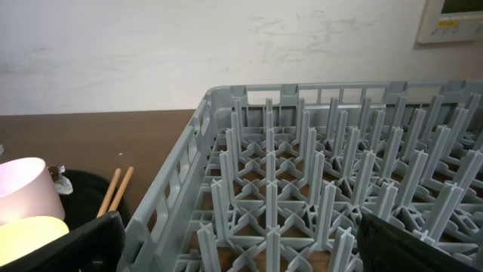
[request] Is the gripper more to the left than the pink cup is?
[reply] Nope.
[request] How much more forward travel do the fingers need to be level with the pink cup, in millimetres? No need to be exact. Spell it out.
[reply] One hundred forty-two millimetres.
